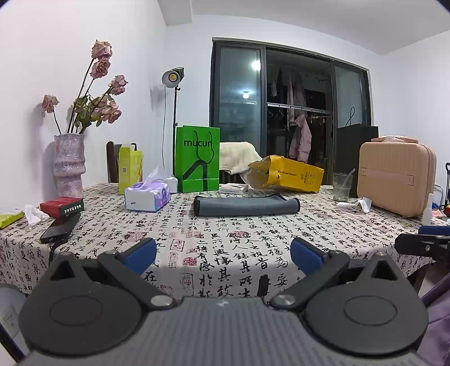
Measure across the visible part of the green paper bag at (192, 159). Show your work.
Actual span ≈ 18.5 cm
Endpoints: (175, 159), (219, 159)
Span in pixels = 219 - 175 = 44 px
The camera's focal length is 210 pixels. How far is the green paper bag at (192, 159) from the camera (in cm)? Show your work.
Distance from the camera = focal length * actual span / span in pixels = 210 * 18.5 / 44 = 88.3 cm
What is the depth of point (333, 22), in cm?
207.1
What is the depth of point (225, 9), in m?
1.999
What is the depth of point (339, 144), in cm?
94.5
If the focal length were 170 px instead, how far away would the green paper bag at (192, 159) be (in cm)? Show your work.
Distance from the camera = focal length * actual span / span in pixels = 170 * 18.5 / 44 = 71.5 cm
